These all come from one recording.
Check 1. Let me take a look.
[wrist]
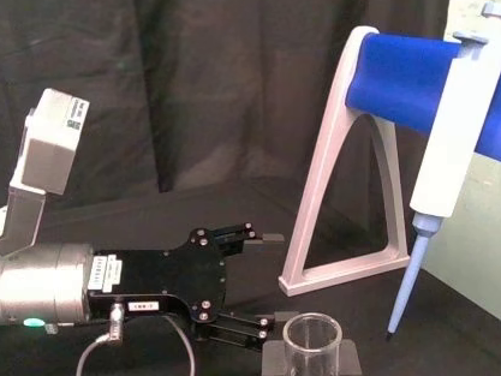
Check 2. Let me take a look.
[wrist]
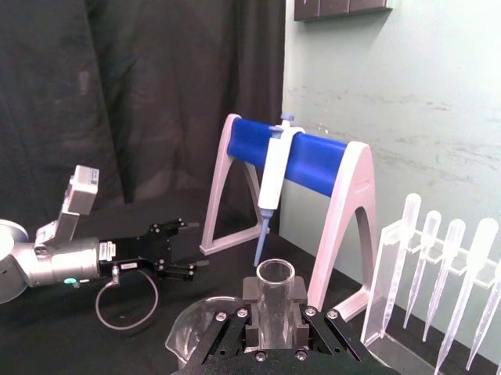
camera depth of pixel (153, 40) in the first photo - 27.7 in
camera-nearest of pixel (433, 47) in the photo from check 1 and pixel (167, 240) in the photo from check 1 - Pixel (433, 47) in the photo from check 1
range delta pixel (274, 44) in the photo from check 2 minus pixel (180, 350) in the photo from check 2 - 21.5 in
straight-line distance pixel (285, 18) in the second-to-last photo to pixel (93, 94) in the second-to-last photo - 12.4 in
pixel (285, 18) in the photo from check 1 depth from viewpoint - 29.6 in
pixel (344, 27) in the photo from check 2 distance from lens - 30.2 in
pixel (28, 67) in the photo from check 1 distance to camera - 25.5 in
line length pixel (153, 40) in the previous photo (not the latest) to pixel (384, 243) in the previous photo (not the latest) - 17.3 in
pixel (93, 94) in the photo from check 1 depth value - 27.2 in
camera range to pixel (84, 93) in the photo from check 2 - 27.7 in
